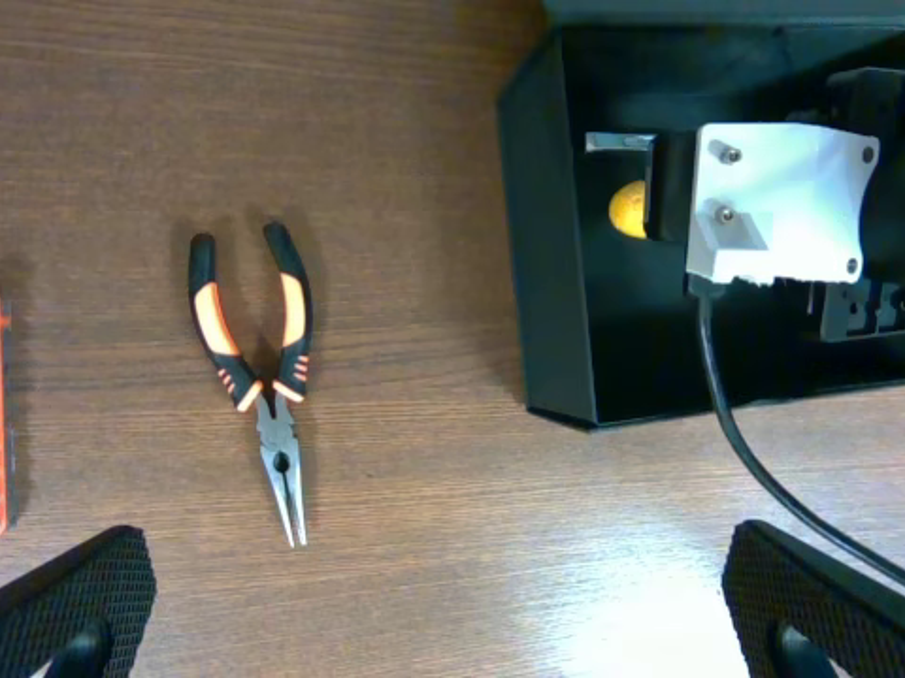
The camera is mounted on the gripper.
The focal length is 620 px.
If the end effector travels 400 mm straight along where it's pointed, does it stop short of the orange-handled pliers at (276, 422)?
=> no
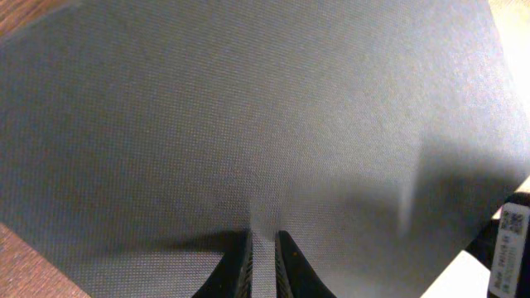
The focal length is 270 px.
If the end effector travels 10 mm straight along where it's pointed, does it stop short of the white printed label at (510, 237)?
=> yes
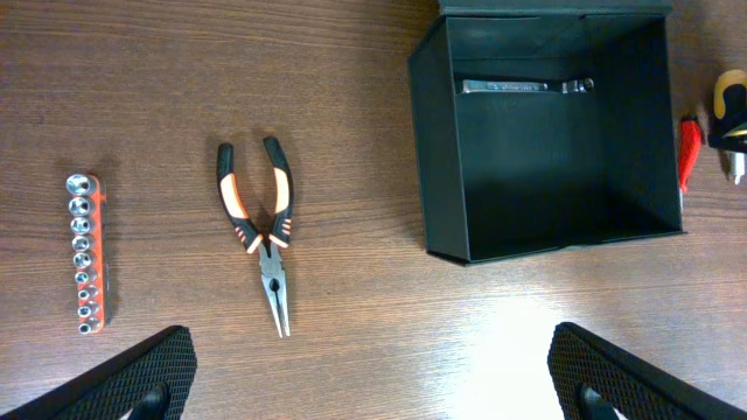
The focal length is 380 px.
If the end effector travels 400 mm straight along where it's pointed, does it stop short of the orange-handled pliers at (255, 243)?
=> no
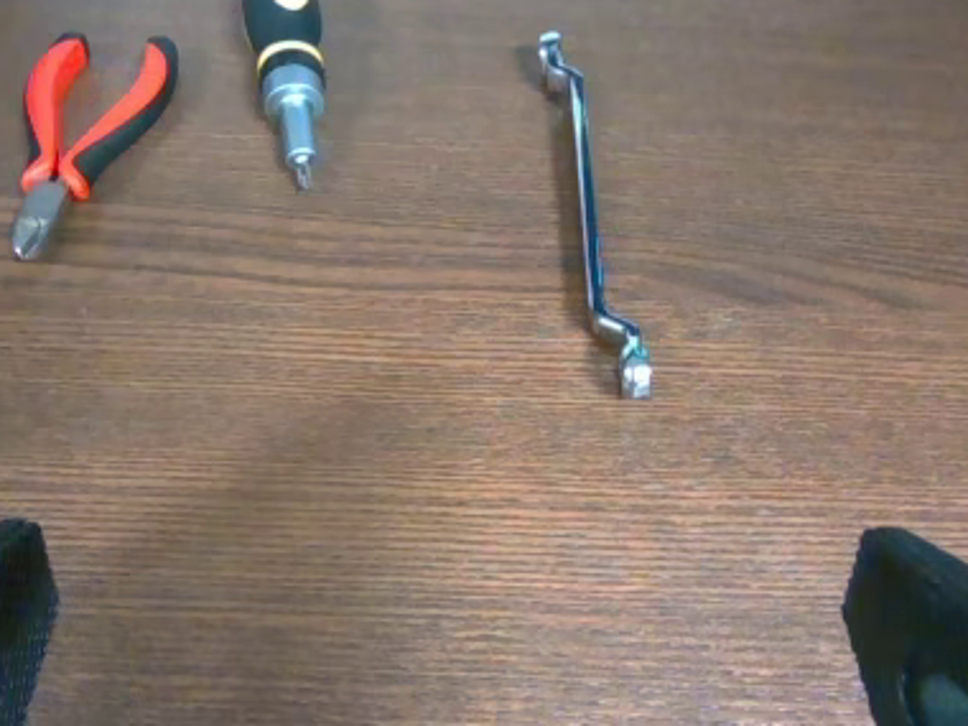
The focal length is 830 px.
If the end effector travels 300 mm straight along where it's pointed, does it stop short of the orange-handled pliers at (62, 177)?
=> no
